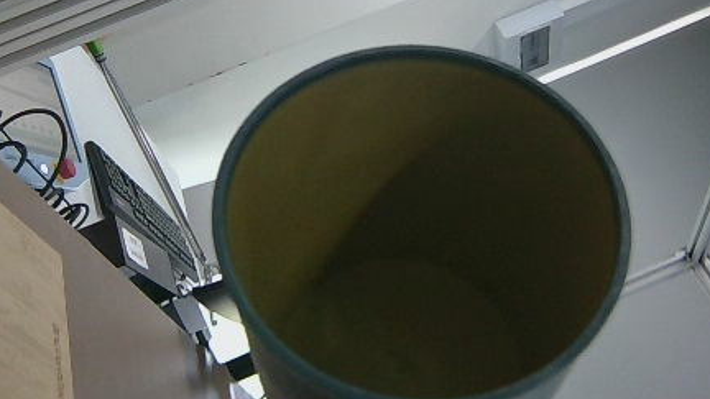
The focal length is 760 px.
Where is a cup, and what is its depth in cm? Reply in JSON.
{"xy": [423, 212], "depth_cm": 20.5}
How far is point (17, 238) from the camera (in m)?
0.67
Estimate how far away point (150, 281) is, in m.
1.19
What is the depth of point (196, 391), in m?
1.07
